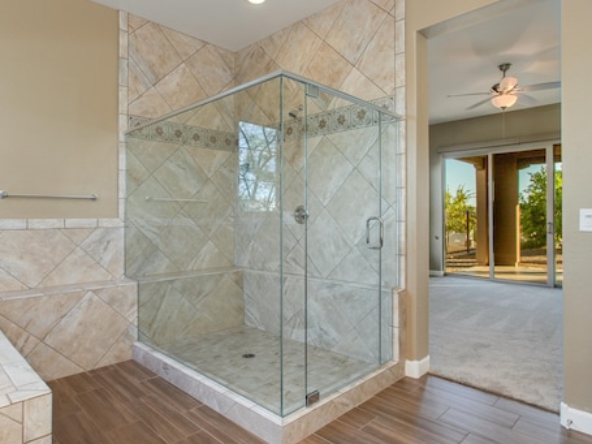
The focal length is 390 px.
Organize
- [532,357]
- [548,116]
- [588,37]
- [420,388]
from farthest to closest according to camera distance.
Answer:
1. [548,116]
2. [532,357]
3. [420,388]
4. [588,37]

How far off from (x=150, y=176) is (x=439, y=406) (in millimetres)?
2613

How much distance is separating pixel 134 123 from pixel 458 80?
3957 mm

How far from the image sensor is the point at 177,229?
3.12m

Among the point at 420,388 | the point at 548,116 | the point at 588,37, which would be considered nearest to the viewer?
the point at 588,37

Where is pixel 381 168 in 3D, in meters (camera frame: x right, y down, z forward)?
(0.60, -0.38, 2.70)

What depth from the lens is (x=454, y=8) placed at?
7.88 ft

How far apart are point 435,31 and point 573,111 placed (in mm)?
1075

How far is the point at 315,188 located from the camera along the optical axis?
2.46 metres

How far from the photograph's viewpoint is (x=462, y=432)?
199 cm

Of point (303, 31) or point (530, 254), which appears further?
point (530, 254)

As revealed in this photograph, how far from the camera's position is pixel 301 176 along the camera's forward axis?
7.68 ft

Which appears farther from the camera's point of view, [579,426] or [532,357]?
[532,357]

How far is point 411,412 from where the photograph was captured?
86.5 inches

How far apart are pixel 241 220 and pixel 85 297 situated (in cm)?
121

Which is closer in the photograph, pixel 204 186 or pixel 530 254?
pixel 204 186

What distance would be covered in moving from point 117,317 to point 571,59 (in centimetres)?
328

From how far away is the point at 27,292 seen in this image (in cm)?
260

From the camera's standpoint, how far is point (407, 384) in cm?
255

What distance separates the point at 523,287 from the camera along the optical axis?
19.8 feet

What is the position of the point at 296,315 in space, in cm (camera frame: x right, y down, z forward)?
(0, 57, 238)

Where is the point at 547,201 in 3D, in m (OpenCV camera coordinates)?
(3.82, -0.33, 5.93)

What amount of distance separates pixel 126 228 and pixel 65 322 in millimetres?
834
